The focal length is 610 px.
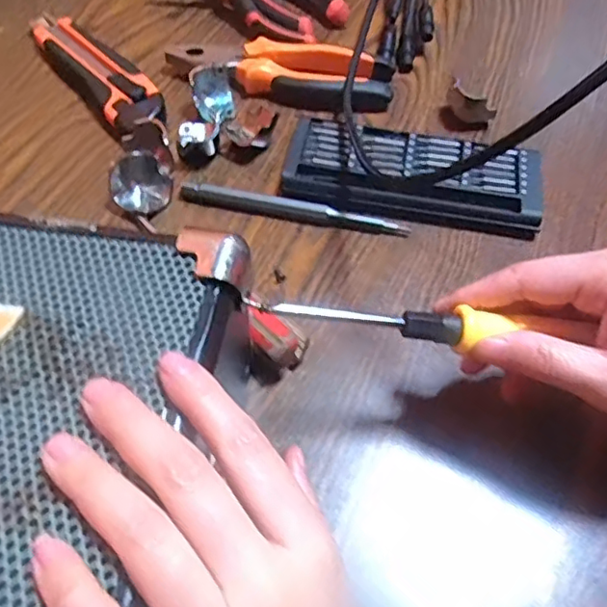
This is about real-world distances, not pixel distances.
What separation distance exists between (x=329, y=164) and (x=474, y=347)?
6.86 inches

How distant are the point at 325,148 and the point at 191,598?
0.287 metres

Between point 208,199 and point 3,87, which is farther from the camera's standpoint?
point 3,87

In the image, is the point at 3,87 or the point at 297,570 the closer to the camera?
the point at 297,570

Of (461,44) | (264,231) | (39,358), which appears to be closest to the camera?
(39,358)

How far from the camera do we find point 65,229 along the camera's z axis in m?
0.235

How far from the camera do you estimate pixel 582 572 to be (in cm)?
26.3

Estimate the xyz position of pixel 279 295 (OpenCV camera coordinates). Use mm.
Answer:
(-13, -5, 337)

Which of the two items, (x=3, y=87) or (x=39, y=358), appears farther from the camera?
(x=3, y=87)

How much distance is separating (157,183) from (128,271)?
0.158 m

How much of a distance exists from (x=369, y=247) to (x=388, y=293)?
1.33 inches

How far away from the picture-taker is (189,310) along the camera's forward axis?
21.6cm

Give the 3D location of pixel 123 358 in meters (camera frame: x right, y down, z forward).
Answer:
(-0.061, 0.019, 0.206)

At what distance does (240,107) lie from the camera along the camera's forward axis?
1.392 ft

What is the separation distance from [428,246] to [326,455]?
142 millimetres

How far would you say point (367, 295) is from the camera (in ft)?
1.118

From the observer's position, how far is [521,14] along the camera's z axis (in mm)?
502

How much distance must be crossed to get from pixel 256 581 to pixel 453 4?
486 mm

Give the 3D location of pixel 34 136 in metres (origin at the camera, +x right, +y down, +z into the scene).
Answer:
(-0.179, -0.111, 0.401)

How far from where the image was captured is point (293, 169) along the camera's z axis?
372 mm

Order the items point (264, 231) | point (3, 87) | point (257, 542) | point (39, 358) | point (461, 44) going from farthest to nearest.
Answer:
point (461, 44)
point (3, 87)
point (264, 231)
point (39, 358)
point (257, 542)

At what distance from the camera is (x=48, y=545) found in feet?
0.545

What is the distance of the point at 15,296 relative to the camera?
0.218 m
